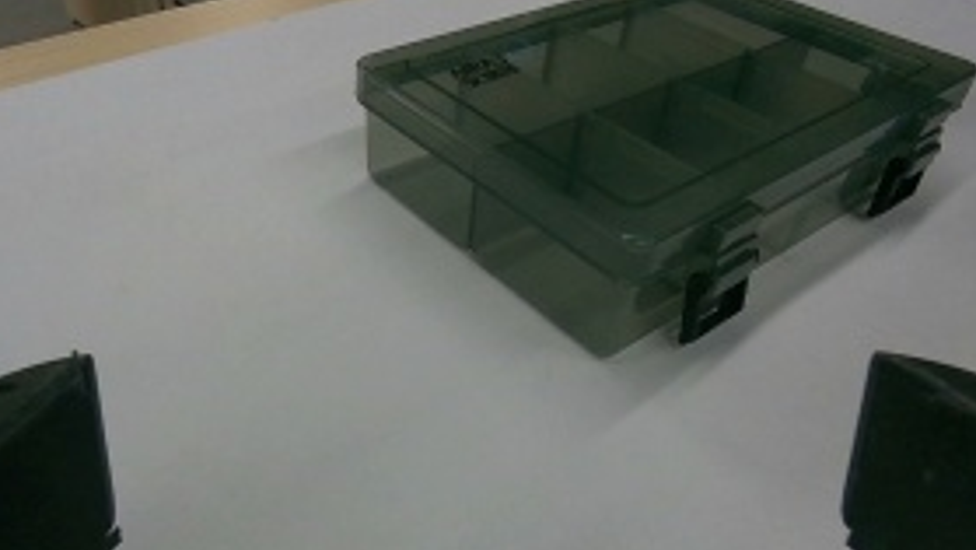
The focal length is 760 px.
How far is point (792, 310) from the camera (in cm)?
25.3
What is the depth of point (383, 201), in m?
0.290
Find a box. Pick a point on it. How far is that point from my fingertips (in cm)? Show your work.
Where the fingertips would meet: at (480, 376), depth ≈ 11.4 cm
Box: at (634, 176), depth ≈ 22.3 cm
Ahead = object depth − fingertip depth = 22.3 − 11.4 = 10.9 cm
Right of the fingertips ≈ 5.5 cm
Down from the fingertips ≈ -5.1 cm
Distance = √(ahead² + right² + down²) = √(10.9² + 5.5² + (-5.1)²) = 13.2 cm
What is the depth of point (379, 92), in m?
0.262
